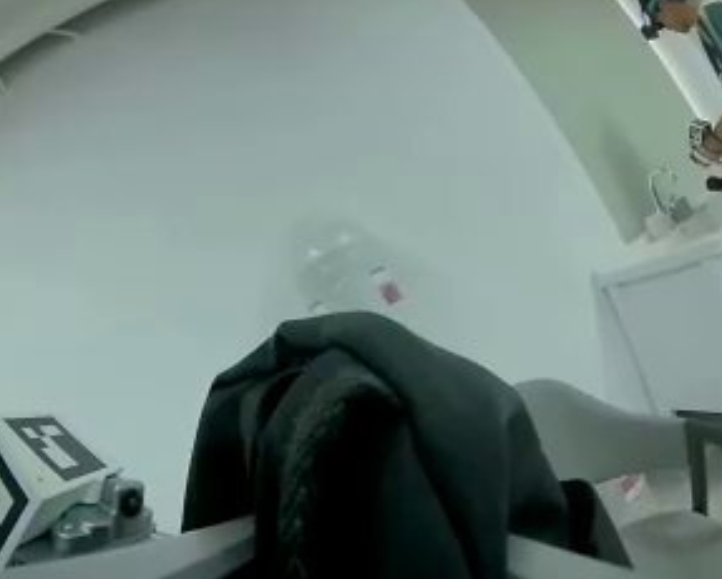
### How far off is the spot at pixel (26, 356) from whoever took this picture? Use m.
1.039 m

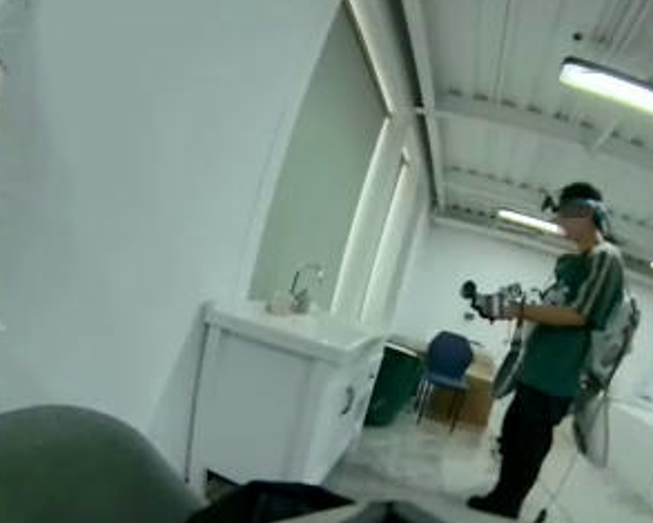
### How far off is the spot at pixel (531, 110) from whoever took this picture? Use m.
2.779 m

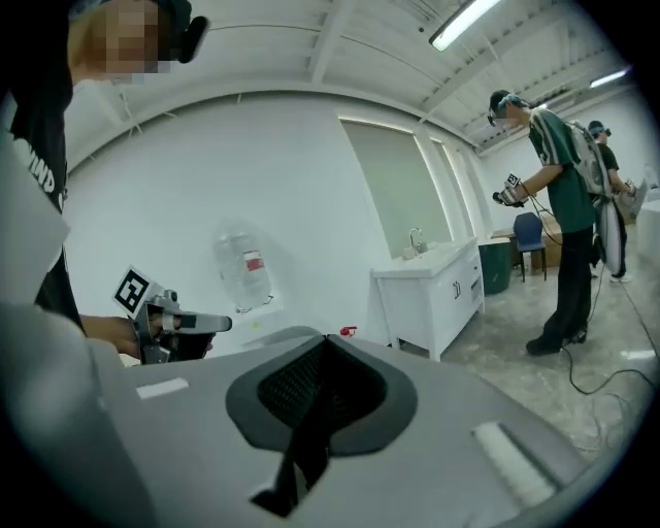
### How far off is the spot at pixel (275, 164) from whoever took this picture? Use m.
1.101 m

